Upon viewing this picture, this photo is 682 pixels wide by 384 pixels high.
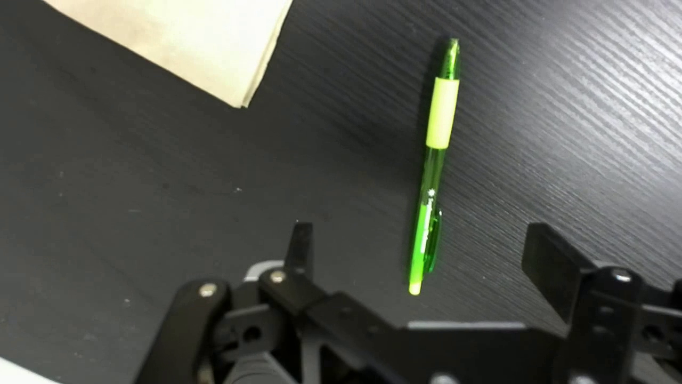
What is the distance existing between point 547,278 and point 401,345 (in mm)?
87

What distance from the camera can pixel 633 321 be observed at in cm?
8.9

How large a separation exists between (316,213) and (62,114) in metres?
0.14

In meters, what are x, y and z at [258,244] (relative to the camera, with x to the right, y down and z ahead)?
(-0.050, 0.030, 0.229)

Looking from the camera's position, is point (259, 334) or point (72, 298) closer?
point (259, 334)

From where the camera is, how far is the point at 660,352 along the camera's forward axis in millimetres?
114

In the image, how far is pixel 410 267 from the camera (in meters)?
0.22

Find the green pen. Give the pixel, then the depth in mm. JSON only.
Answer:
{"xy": [434, 166], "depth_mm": 192}

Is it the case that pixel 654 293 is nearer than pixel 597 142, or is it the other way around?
pixel 654 293

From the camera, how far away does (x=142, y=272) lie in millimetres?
246

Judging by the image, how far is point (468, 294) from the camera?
232mm

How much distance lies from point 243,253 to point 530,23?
0.19 metres

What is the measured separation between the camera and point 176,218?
227mm

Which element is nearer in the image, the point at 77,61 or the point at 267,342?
the point at 267,342

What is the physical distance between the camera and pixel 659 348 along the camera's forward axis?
0.375ft

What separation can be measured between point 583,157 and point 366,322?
0.16 meters

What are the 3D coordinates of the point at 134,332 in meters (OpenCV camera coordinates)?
(-0.144, 0.095, 0.269)

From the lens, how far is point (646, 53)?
170 mm
